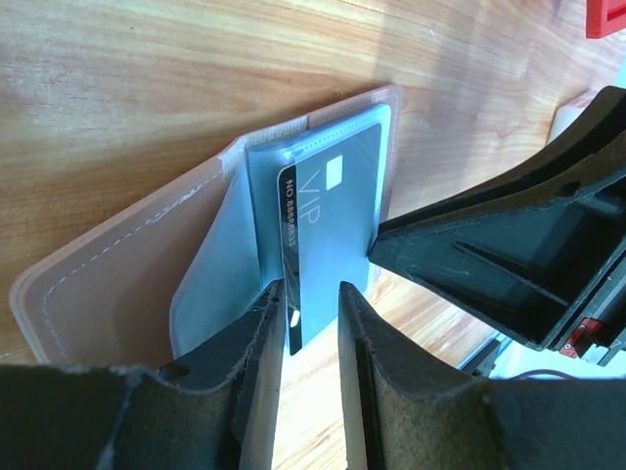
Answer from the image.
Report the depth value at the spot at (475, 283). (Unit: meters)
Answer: 0.181 meters
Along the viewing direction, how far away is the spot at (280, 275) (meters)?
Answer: 0.152 meters
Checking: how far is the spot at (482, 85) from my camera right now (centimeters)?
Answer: 24.8 centimeters
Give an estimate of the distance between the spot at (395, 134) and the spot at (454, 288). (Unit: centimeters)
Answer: 7.5 centimeters
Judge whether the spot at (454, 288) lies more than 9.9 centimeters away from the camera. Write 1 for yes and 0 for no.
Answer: 1
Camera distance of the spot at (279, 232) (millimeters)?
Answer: 143 millimeters
